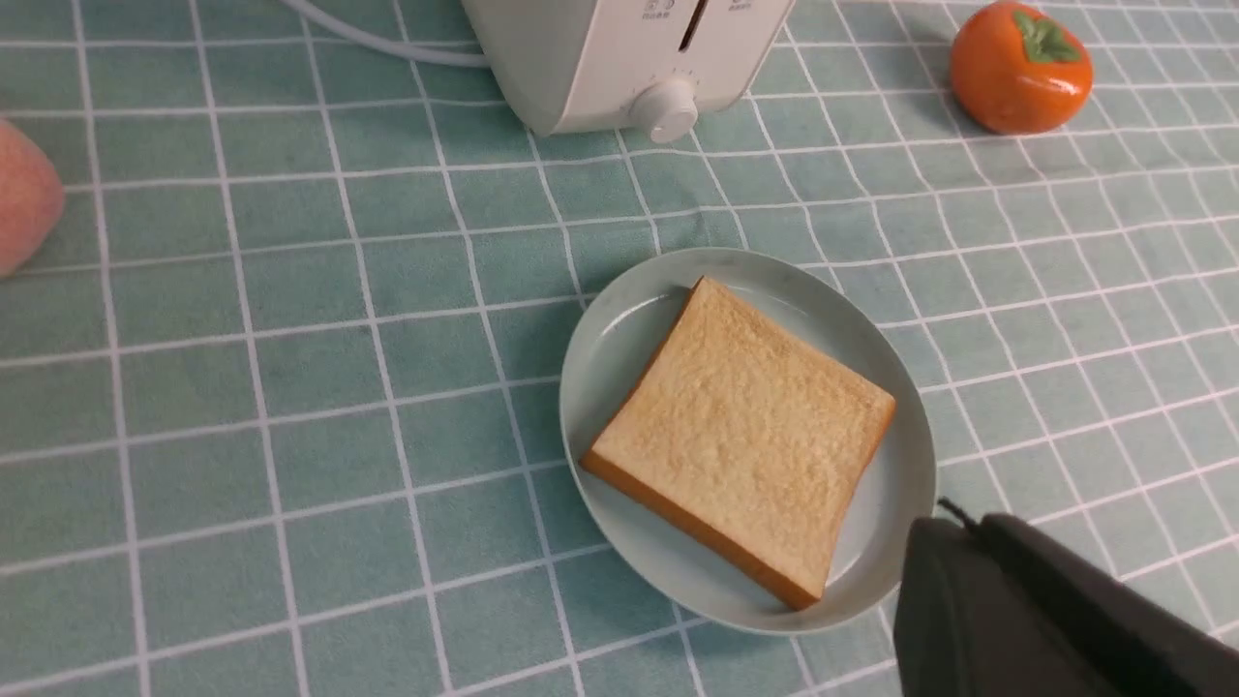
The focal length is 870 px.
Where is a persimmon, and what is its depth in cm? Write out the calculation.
Pixel: (1021, 66)
Edges: (959, 31), (1075, 113)
Span in the image = sqrt((1075 - 959)**2 + (113 - 31)**2) = 142 px
Actual span ~ 8.6 cm
Depth = focal length * actual span / span in the image = 870 * 8.6 / 142 = 52.7 cm
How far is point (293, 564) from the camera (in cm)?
31.7
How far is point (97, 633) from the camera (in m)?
0.286
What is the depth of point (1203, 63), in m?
0.702
